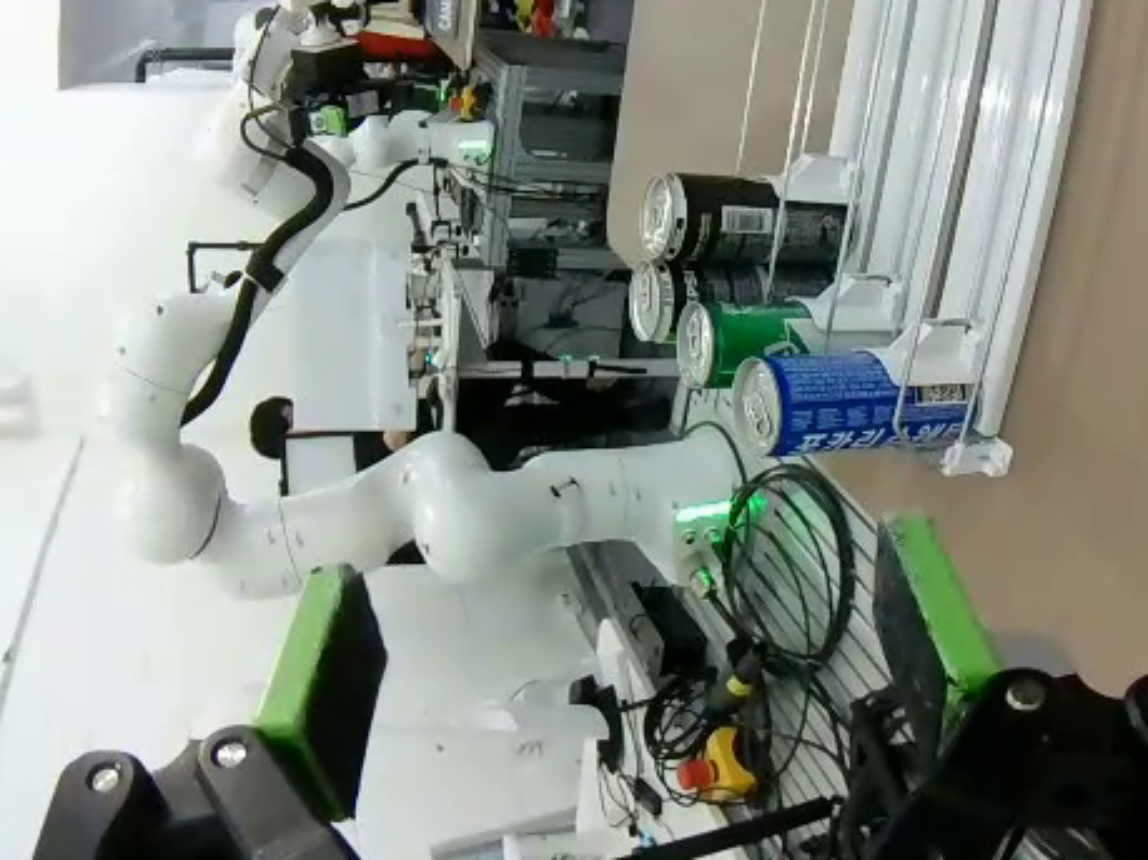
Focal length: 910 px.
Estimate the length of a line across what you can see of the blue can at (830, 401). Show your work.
True span: about 13.0 cm
Edges: (733, 408), (968, 393)
Apparent span = sqrt((968 - 733)^2 + (408 - 393)^2) = 235 px
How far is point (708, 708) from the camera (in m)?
1.09
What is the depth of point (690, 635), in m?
1.22
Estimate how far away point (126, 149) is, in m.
3.13
